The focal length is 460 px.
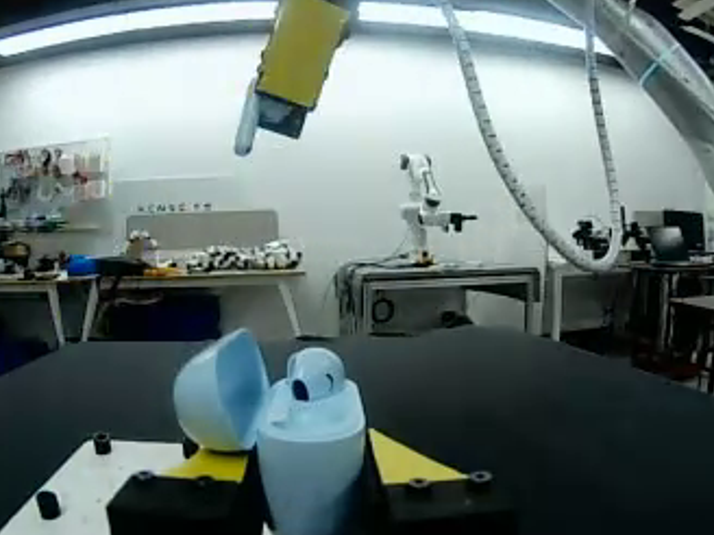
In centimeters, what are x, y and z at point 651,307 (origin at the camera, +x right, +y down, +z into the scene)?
(237.1, 32.3, 312.6)

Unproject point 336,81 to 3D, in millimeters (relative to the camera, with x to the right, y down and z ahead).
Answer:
(-133, -1335, 3108)

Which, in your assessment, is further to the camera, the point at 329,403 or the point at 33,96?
the point at 33,96

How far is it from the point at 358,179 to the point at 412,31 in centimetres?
129.9

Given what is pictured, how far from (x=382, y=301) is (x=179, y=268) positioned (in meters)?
1.245

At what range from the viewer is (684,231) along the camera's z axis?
3.433 metres

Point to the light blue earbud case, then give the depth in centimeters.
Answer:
(310, 481), 8.4 centimeters

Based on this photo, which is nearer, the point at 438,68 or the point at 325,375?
the point at 325,375

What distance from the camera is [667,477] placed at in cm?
20.5

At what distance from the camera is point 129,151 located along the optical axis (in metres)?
2.886

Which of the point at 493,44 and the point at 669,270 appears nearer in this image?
the point at 669,270

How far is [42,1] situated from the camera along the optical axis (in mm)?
2336

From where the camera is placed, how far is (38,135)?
109.16 inches

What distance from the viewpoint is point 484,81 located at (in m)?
3.280

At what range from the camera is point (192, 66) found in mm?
2967

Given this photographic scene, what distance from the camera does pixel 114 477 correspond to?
213 millimetres

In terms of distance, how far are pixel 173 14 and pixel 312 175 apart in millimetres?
1465

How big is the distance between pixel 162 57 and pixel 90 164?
957mm
